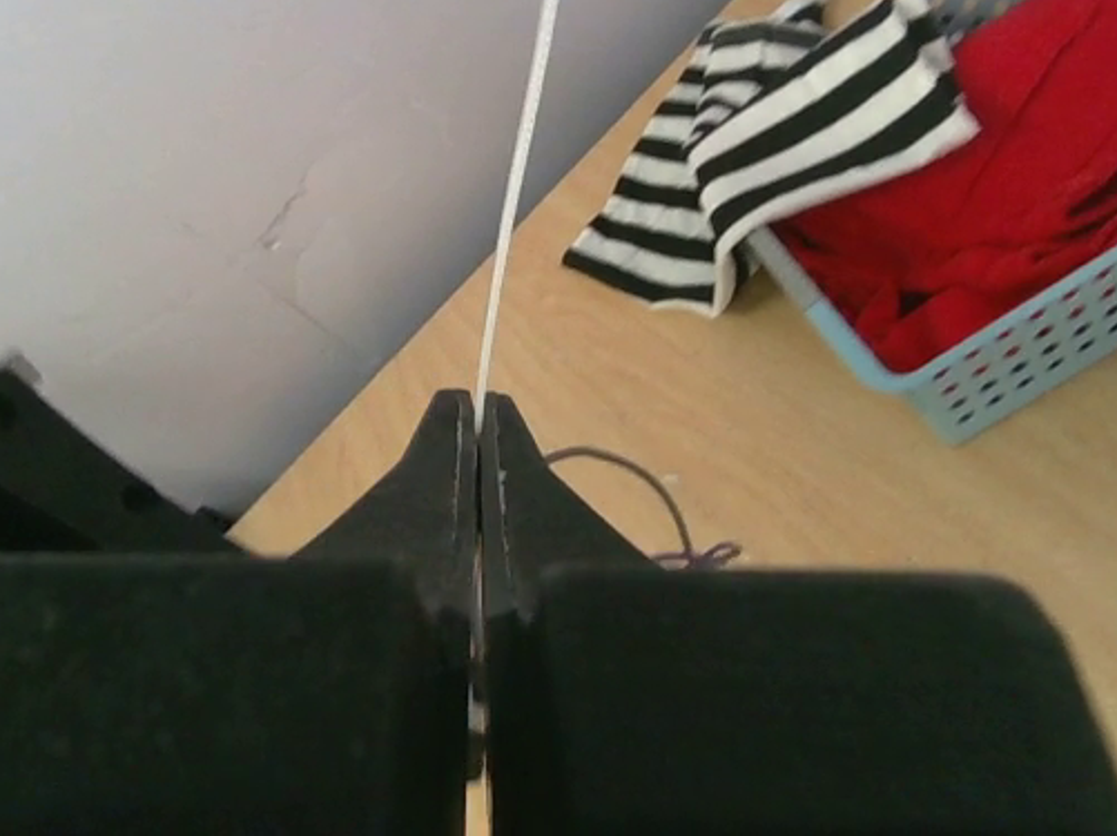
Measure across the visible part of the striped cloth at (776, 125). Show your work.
Physical span ≈ 27.7 cm
Opposite edges: (572, 267), (930, 20)
Span in the image = √((930 − 572)² + (267 − 20)²) = 435 px
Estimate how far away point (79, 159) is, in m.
0.619
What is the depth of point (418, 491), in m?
0.096
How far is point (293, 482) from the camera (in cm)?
73.6
